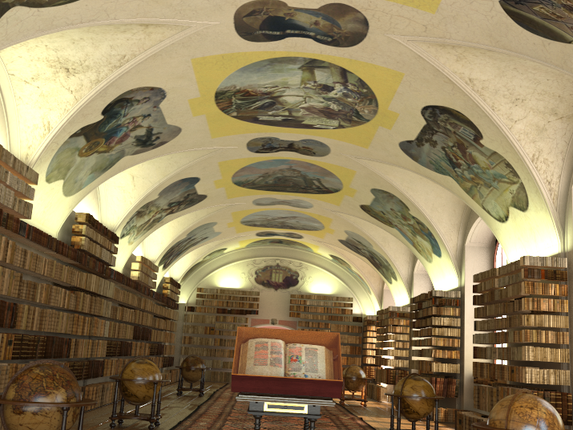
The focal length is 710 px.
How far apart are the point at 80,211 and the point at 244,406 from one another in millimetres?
7737

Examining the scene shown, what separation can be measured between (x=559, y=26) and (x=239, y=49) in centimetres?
609

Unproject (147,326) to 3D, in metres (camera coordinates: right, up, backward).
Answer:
(-6.05, -4.84, -31.03)

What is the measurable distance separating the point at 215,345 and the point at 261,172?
16776mm

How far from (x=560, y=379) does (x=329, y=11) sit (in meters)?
8.04

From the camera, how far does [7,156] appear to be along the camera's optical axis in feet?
40.4

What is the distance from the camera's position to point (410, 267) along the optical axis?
29722 mm

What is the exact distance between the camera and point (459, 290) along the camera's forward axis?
868 inches

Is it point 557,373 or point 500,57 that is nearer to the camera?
point 500,57

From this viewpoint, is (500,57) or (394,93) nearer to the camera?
(500,57)

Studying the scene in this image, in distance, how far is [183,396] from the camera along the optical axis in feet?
81.7

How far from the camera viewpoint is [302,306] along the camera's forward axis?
126 ft

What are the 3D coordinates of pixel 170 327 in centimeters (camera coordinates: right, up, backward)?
(-557, -539, -3429)

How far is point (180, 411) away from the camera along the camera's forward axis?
63.3 ft

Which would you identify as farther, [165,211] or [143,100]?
[165,211]

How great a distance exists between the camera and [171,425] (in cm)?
1568

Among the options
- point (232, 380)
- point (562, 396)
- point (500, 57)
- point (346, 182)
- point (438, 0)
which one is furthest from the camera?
point (346, 182)

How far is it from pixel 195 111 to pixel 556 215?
8370 mm

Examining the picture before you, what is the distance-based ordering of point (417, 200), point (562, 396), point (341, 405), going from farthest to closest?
point (341, 405) > point (417, 200) > point (562, 396)

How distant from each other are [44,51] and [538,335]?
1061 centimetres

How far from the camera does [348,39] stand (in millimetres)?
13146

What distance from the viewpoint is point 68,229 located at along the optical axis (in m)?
18.5

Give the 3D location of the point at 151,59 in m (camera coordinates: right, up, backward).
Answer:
(-2.55, 2.94, -13.41)
